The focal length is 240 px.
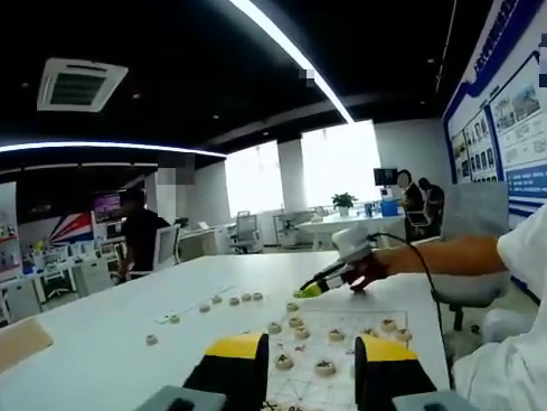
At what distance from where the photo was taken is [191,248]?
409.2 centimetres

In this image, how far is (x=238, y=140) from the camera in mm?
5698

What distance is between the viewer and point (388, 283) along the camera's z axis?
520 millimetres

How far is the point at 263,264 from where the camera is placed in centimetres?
95.4

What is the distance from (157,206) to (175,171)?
1.114 m

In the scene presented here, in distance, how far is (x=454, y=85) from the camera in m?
2.484

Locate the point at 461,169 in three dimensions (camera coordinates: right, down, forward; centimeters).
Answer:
(306.3, -69.1, 299.0)

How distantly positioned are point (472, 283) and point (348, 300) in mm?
789

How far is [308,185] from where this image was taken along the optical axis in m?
5.103

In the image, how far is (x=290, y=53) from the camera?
2.077 m

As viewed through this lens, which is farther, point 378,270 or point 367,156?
point 367,156

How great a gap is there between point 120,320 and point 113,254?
14.749 feet

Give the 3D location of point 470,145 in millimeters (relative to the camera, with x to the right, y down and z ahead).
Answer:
(2711, -954, 2407)

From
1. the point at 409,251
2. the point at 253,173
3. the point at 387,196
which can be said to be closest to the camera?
the point at 409,251

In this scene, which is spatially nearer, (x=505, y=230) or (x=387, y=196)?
(x=505, y=230)

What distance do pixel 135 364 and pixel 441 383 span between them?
0.468 meters

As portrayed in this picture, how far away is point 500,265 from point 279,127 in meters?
5.141

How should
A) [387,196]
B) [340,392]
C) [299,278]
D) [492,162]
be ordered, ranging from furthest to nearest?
1. [387,196]
2. [492,162]
3. [299,278]
4. [340,392]

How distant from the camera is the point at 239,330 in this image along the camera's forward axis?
41.4cm

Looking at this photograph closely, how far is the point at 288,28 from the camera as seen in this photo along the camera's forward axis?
207.0cm

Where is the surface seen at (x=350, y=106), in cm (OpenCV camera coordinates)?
(142.9, -194.3, 414.1)

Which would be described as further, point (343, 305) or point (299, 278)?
point (299, 278)

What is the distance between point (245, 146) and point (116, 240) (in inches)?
155.18
